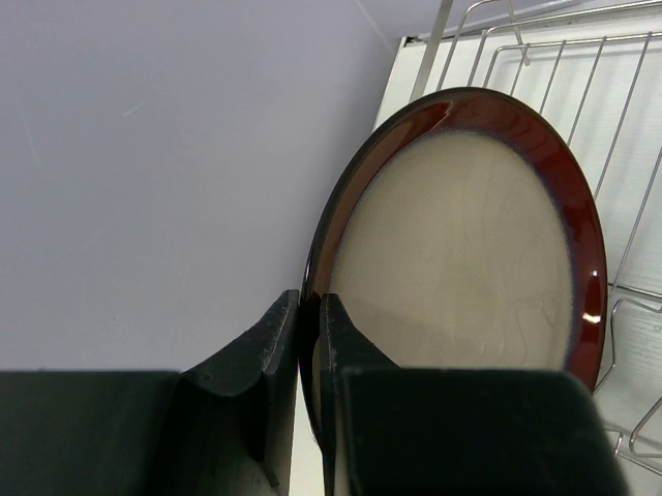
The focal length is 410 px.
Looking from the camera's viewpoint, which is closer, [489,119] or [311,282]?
[311,282]

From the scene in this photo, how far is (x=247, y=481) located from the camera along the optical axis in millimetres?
68

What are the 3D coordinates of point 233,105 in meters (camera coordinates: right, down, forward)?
(-0.090, -0.143, 0.388)

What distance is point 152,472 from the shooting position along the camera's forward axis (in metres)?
0.04

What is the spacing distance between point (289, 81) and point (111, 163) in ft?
0.66

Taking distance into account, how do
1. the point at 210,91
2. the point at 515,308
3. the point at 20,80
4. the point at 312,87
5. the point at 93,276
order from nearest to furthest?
the point at 515,308 → the point at 20,80 → the point at 93,276 → the point at 210,91 → the point at 312,87

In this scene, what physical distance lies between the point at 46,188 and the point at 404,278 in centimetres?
27.9

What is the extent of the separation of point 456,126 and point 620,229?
0.694 ft

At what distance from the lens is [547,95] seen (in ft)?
1.20

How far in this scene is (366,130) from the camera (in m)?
0.52

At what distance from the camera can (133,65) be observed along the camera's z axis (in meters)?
0.32

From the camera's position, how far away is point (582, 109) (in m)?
0.34

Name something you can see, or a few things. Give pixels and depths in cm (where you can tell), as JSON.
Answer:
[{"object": "large plate", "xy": [465, 248], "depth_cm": 19.0}, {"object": "silver wire dish rack", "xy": [579, 62]}]

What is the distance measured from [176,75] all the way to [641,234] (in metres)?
0.39

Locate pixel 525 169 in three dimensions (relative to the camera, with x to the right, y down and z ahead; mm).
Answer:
(106, -45, 214)

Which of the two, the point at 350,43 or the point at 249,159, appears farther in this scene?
the point at 350,43

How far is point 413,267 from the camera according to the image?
0.572 feet

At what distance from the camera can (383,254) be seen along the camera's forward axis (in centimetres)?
16.6
